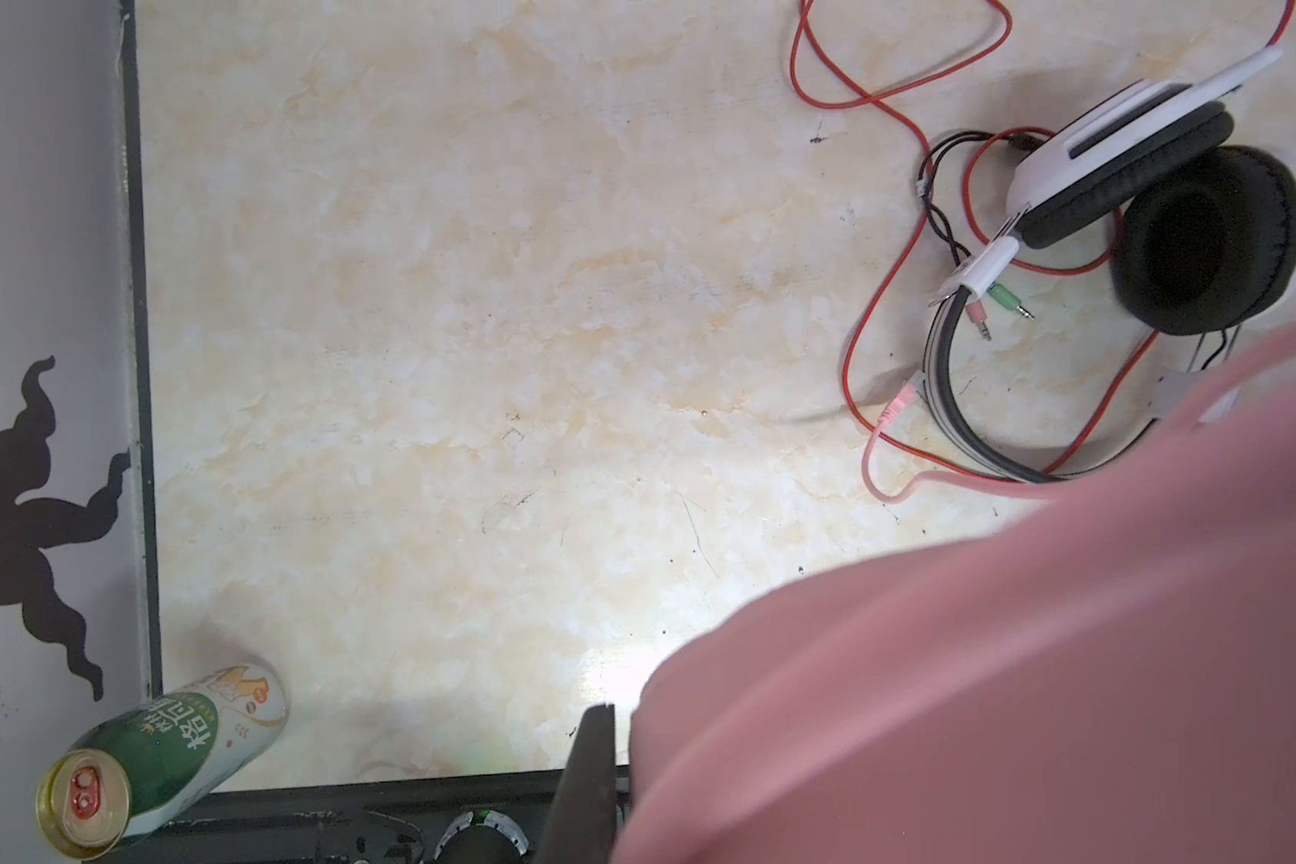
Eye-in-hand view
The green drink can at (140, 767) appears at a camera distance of 28.4 cm.
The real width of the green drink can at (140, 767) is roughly 6.2 cm.
